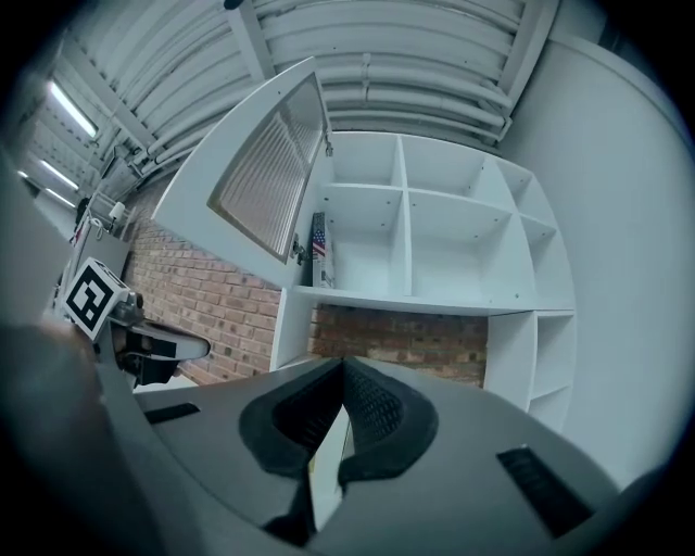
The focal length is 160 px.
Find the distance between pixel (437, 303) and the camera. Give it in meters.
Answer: Around 0.341 meters
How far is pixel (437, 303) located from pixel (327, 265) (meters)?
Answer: Around 0.314 meters
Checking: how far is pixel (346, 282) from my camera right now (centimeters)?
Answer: Around 61.1 centimeters
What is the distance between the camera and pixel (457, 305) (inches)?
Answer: Around 13.3 inches
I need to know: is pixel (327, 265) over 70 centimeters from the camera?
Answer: No
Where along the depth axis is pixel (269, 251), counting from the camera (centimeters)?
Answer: Around 29.5 centimeters
